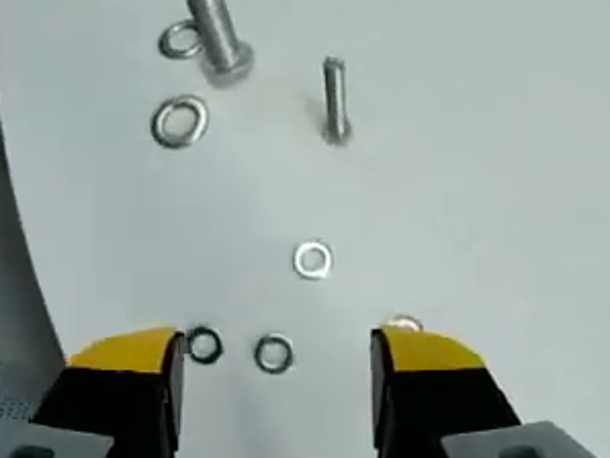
i need the depth for point (78, 305)
In m, please.
0.215 metres
what's the real distance point (41, 119) to point (78, 305)
In m, please.
0.142 metres
Checking: how far is point (232, 207) from point (514, 133)? In m, please.
0.164 metres
For the log: distance between point (336, 344) and point (80, 242)? In m, please.
0.152 metres
Tell me which of point (514, 133) and point (41, 119) sits nearer to the lens.
point (514, 133)
Determine whether point (537, 328) or point (80, 242) is closer to the camera.
point (537, 328)
How far away does point (232, 207) sit from the point where this was shot? In m, please.
0.226 metres
